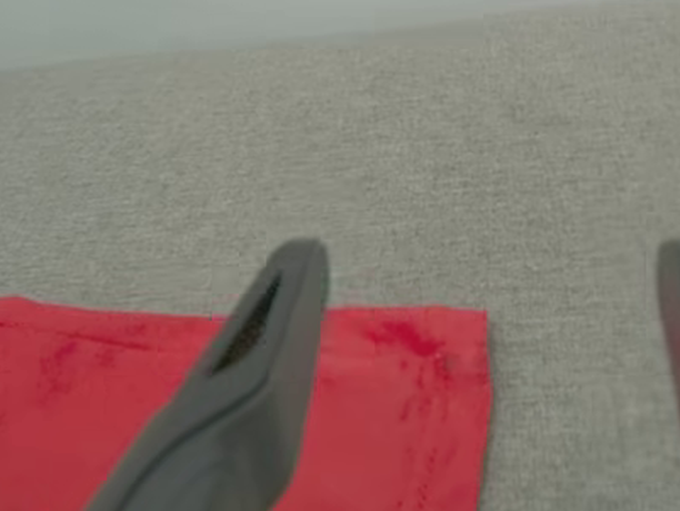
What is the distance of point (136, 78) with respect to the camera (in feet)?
1.34

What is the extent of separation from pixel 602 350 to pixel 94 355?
14.6cm

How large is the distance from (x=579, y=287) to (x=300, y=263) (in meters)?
0.15

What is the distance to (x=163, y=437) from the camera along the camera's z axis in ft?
0.27

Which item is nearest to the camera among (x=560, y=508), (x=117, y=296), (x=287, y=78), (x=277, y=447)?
(x=277, y=447)

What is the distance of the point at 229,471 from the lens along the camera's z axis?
8.0cm

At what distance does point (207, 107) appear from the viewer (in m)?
0.36

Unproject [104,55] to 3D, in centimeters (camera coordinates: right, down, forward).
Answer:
(-16.3, -14.2, 61.2)

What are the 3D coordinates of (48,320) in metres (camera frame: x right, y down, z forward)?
(-0.087, 0.019, 0.271)

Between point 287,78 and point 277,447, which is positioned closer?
point 277,447

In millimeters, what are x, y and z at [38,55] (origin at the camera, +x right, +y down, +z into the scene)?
(-210, -143, 622)

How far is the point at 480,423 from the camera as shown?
205 mm

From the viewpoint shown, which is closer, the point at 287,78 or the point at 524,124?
the point at 524,124

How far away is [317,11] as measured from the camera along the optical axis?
0.56 metres

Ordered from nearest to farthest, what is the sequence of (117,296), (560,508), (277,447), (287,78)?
1. (277,447)
2. (560,508)
3. (117,296)
4. (287,78)

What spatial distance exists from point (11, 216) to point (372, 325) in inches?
6.59

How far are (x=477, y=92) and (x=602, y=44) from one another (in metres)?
0.06

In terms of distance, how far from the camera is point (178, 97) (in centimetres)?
37.8

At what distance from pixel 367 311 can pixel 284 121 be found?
129mm

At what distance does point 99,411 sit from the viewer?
0.789 feet

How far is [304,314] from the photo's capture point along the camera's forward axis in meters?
0.10

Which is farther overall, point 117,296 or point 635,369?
point 117,296

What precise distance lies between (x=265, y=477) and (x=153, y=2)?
53.7 cm
